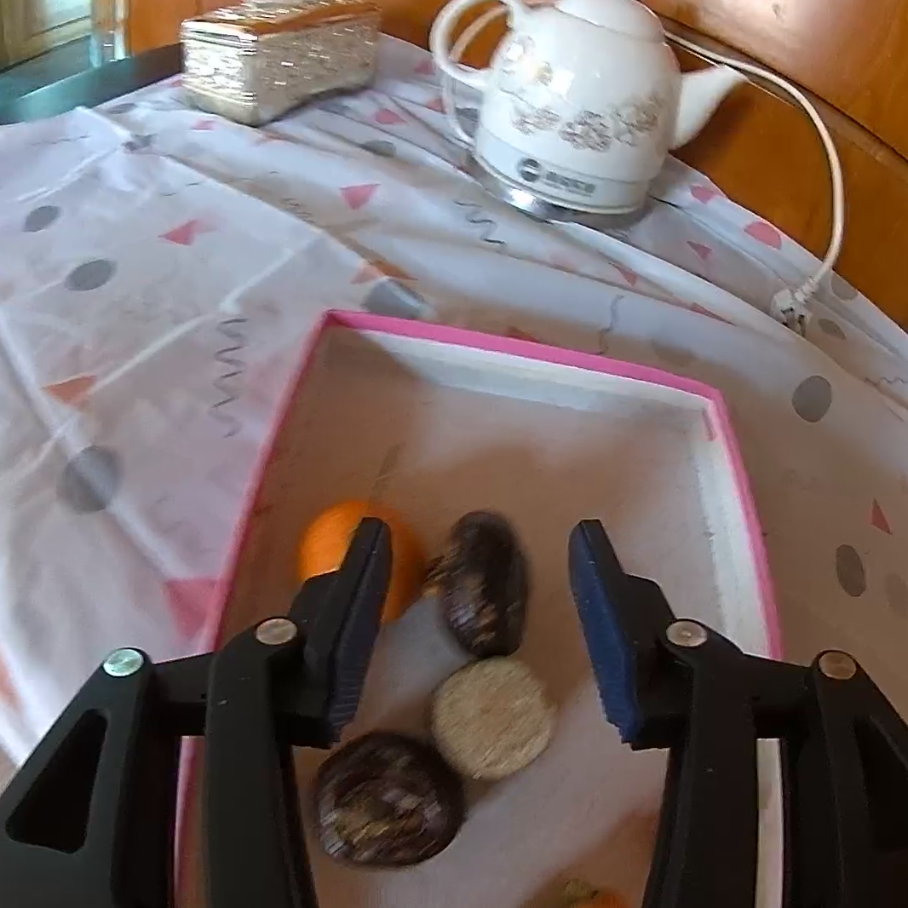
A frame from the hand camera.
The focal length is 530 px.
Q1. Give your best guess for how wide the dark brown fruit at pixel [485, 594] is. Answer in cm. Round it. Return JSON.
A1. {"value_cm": 3}

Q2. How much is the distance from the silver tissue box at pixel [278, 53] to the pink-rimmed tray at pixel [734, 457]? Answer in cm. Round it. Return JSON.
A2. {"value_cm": 45}

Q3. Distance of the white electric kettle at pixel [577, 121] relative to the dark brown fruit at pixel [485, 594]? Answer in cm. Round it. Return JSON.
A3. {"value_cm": 30}

